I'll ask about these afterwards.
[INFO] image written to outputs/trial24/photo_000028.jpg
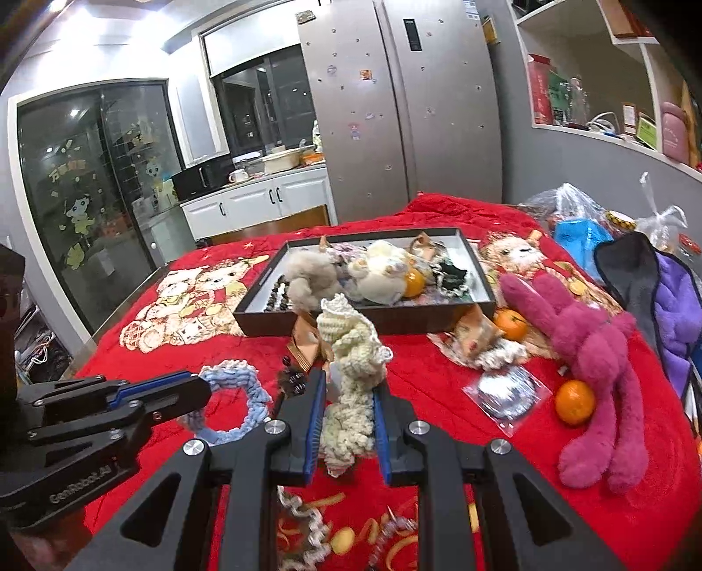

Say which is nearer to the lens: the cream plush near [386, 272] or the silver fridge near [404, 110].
the cream plush
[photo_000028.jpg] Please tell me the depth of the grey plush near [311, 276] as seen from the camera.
305 mm
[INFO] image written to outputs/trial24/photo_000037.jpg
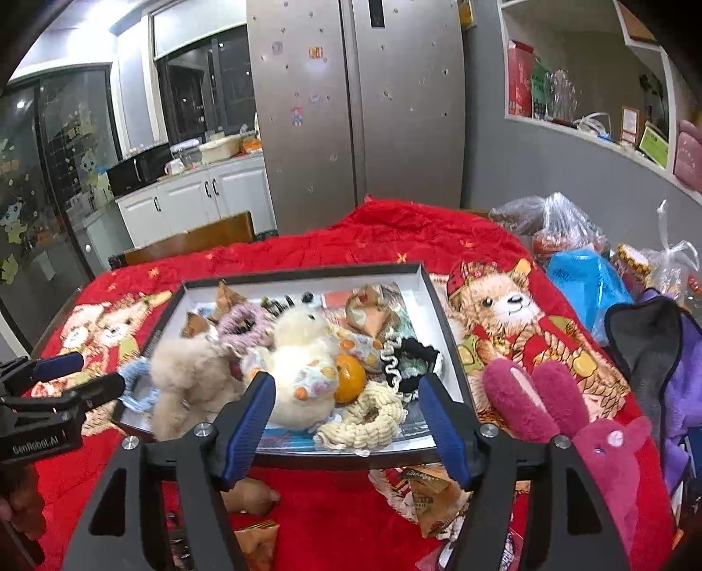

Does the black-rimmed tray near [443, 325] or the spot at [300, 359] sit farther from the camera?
the black-rimmed tray near [443, 325]
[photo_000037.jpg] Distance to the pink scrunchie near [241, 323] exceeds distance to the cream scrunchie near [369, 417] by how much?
56 mm
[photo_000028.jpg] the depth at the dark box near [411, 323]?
279 mm
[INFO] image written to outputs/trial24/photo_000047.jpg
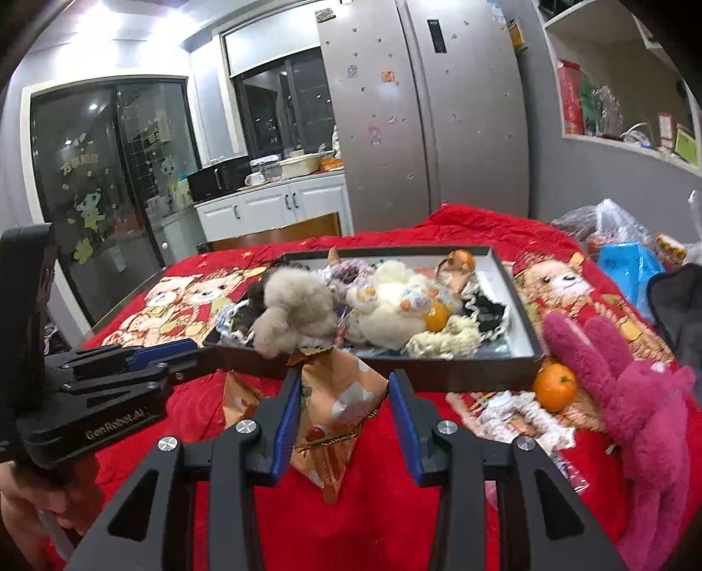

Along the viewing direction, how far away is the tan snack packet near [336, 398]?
95 mm
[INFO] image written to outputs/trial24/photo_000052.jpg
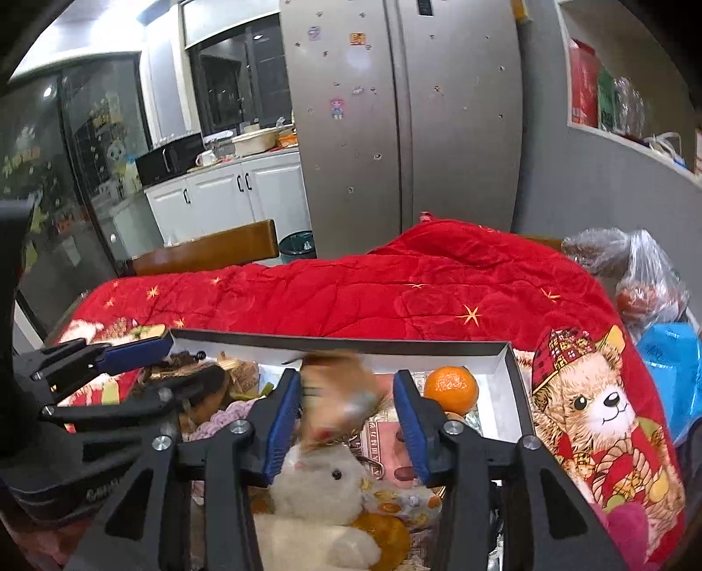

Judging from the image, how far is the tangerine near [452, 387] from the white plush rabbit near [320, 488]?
99 mm
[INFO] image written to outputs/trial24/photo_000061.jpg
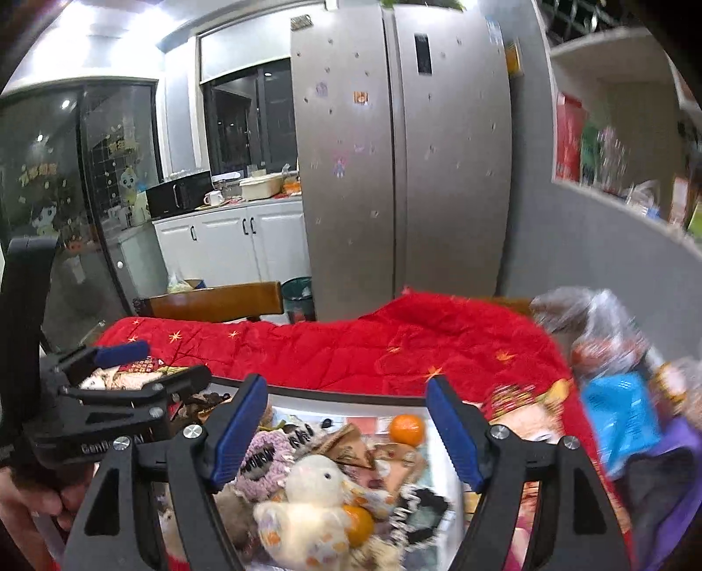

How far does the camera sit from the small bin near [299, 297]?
1478 mm
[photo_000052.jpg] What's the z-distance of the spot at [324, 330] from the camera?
262 mm
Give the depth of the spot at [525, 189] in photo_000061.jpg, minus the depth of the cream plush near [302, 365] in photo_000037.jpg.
688 mm
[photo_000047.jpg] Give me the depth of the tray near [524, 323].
204 mm
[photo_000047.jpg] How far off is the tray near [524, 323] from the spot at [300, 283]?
205 mm
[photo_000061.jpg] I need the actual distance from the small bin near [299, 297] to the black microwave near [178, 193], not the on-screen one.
1131 mm
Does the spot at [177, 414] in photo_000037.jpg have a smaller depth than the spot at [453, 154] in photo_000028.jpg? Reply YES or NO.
YES
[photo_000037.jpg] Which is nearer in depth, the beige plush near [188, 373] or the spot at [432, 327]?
the beige plush near [188, 373]
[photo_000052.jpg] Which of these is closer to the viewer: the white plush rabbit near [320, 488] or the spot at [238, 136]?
the white plush rabbit near [320, 488]
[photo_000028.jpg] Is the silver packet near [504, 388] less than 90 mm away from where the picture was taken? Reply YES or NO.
NO
